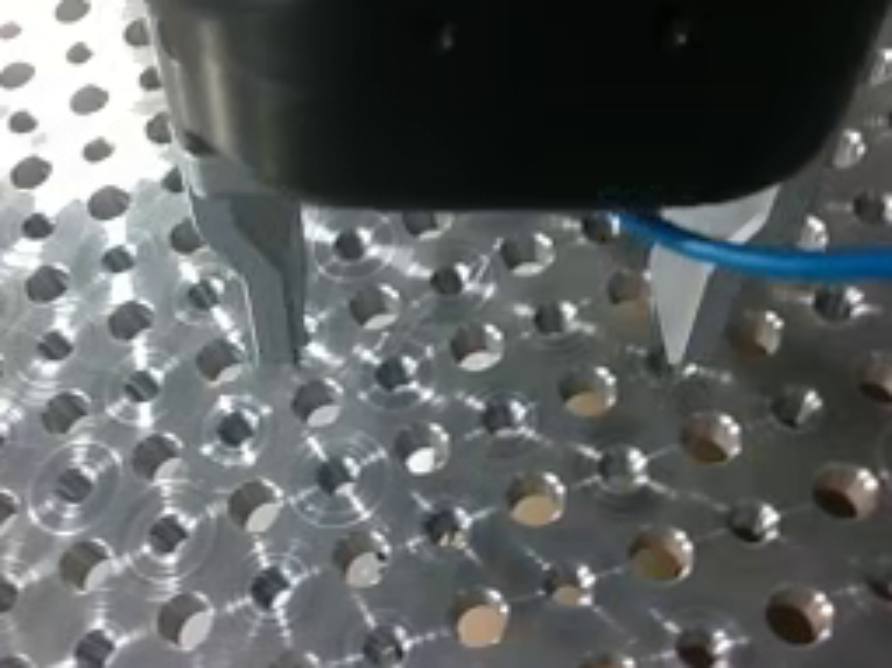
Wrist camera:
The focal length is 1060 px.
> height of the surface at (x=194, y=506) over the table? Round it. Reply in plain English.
Measured up from the table, the surface at (x=194, y=506) is at 0.00 m.
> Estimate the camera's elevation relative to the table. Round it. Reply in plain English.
The lens's height over the table is 0.16 m.
